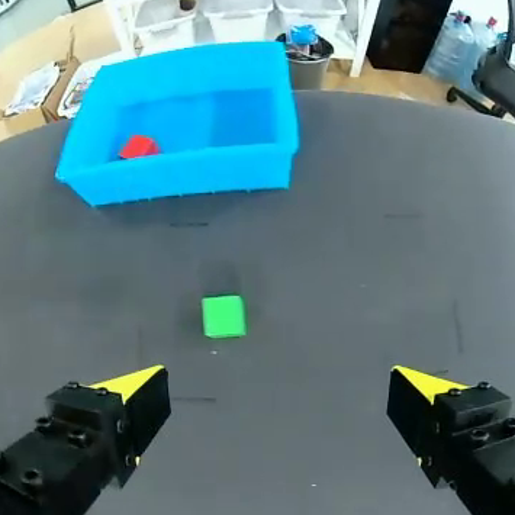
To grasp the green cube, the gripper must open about 0.03 metres.
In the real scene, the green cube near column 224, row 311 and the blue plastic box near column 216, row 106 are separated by 0.25 metres, point to point.
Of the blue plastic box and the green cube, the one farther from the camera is the blue plastic box.
